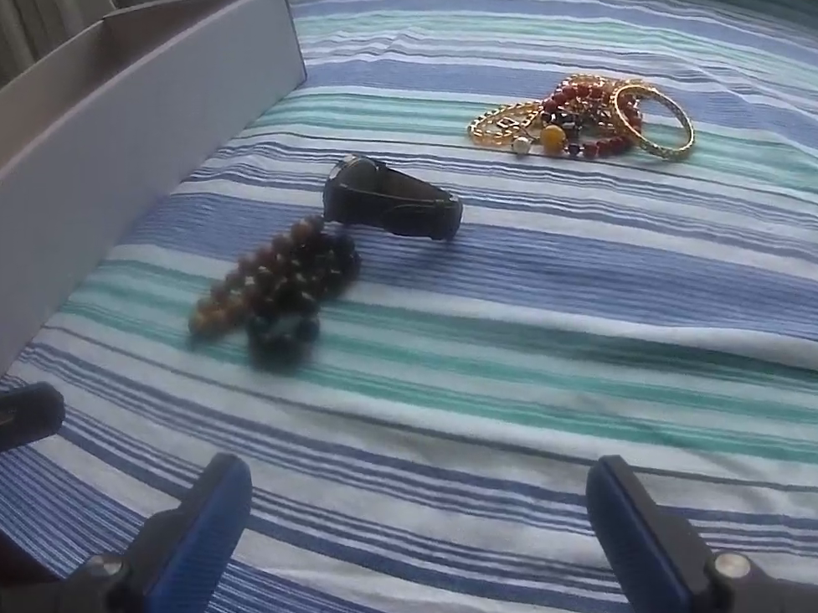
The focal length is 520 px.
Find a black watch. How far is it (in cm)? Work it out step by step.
Location: (362, 193)
Opposite edges: (325, 184), (461, 211)
Size in pixels = √((461 - 325)² + (211 - 184)²) = 139 px
Actual size ≈ 7.1 cm
Distance = focal length × actual size / size in pixels = 520 × 7.1 / 139 = 26.6 cm
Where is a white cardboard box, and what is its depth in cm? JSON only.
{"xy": [37, 185], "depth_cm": 24.2}
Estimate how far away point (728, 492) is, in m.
0.17
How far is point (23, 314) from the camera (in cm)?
26.0
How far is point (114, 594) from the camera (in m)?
0.06
